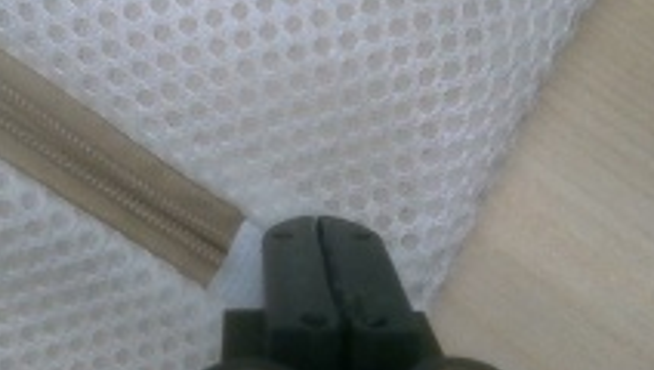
The spot at [627, 217] and the spot at [402, 242]: which is further from the camera? Tell me briefly.
Answer:
The spot at [627, 217], I'd say.
ok so the spot at [131, 131] and the spot at [535, 242], which one is further away from the camera in this shot
Tell me briefly.
Answer:
The spot at [535, 242].
From where this photo was taken, how far away is the spot at [445, 4]? Tell me briefly.
Answer:
Close to 11.2 cm.
Along the viewing direction, how far away is the spot at [26, 164]? Tell me briefly.
Answer:
Around 9.2 cm.
Please estimate how far the spot at [131, 131] lies from the spot at [627, 217]. Tell me briefly.
Answer:
Somewhere around 8.1 cm.
